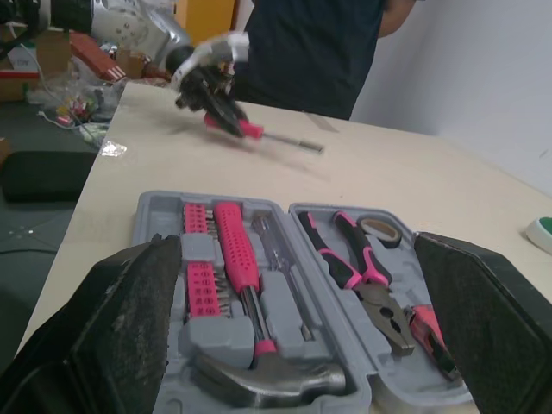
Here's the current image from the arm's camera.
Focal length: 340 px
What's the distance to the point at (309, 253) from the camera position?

It's 264 millimeters away.

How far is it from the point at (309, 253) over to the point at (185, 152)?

About 228 millimeters.

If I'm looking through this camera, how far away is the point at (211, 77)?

The point at (211, 77) sits about 448 millimeters away.

